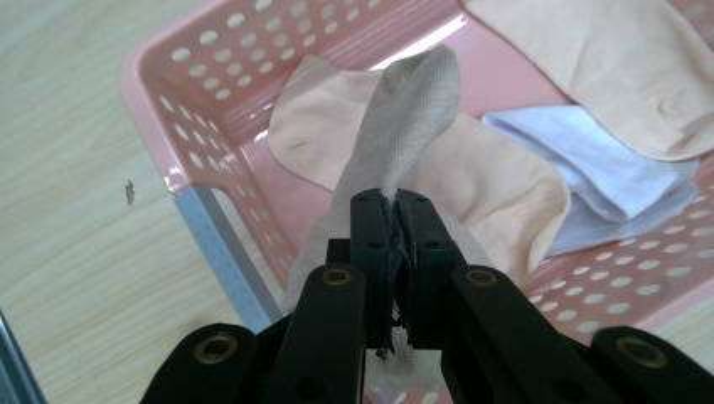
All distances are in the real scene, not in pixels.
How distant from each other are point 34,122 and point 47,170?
0.114 feet

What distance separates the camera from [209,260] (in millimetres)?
149

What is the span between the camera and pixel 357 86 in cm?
22.4

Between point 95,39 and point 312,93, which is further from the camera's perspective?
point 95,39

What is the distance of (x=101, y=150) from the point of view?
241 mm

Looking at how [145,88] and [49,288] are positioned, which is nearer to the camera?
[145,88]

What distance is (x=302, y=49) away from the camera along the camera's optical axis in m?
0.218

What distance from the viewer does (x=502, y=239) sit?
0.670ft

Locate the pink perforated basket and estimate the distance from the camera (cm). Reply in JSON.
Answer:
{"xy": [197, 118], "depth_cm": 19.5}

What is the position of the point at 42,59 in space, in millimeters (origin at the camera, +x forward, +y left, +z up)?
(246, 213, 97)

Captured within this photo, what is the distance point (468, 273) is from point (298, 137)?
0.172m

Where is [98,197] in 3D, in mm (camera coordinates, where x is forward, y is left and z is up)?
(239, 170, 3)

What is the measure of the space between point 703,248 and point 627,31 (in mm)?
141

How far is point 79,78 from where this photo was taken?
0.244m

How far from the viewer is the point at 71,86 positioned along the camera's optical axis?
24.4cm

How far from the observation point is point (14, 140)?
0.799 ft

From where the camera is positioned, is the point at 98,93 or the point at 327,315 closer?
the point at 327,315

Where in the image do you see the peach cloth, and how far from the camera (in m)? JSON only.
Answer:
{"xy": [495, 180], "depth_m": 0.201}

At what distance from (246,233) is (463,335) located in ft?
0.513
